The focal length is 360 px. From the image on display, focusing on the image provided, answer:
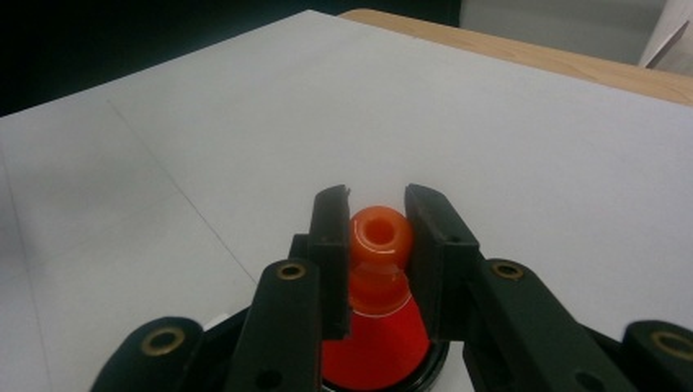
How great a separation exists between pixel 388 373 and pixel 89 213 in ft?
0.714

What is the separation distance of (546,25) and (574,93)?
136.7 centimetres

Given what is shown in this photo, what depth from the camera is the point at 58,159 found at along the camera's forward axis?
283 mm

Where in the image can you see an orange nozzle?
[376, 237]

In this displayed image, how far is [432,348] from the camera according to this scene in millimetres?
134

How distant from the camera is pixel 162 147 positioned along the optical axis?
0.280m

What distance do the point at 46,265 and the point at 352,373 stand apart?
0.190 m

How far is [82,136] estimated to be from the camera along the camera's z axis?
30.5 cm

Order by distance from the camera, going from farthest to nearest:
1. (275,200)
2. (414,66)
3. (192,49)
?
(192,49), (414,66), (275,200)

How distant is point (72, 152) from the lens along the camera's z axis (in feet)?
0.945

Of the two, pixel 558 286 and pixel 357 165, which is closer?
pixel 558 286

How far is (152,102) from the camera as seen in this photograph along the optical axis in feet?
1.116

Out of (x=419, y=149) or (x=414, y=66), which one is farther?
(x=414, y=66)

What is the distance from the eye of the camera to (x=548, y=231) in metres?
0.184

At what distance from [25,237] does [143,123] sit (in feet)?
0.429

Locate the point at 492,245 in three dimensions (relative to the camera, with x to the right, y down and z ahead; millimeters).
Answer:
(75, 26, 181)

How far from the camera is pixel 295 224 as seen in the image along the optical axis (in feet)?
0.675

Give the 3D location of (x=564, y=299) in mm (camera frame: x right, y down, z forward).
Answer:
(96, 46, 155)
